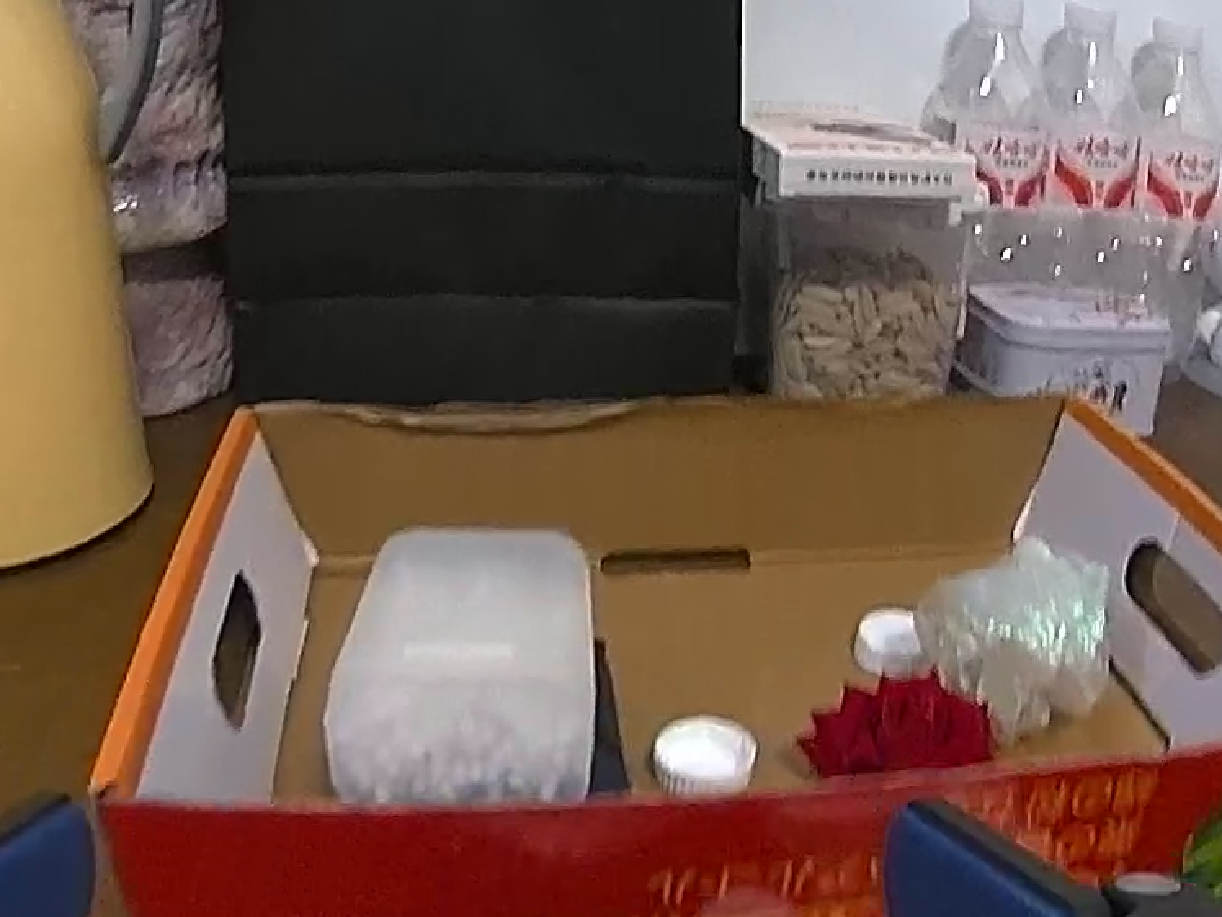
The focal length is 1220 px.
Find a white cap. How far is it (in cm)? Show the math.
Pixel: (701, 755)
Edges: (649, 755), (757, 755)
Size in pixels = 757 - 649 = 108 px
True size: about 3.3 cm
Depth = focal length * true size / size in pixels = 1220 * 3.3 / 108 = 37.3 cm
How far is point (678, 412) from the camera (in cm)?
45.1
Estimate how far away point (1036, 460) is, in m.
0.46
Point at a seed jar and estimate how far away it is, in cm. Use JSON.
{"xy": [865, 272], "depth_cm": 58.4}
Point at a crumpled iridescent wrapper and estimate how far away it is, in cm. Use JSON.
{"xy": [1015, 635], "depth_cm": 33.6}
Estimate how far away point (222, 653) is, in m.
0.34
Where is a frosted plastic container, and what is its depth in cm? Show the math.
Pixel: (466, 664)
Edges: (334, 666), (593, 666)
Size in pixels = 593 - 334 = 259 px
True size: about 6.5 cm
Depth = focal length * true size / size in pixels = 1220 * 6.5 / 259 = 30.6 cm
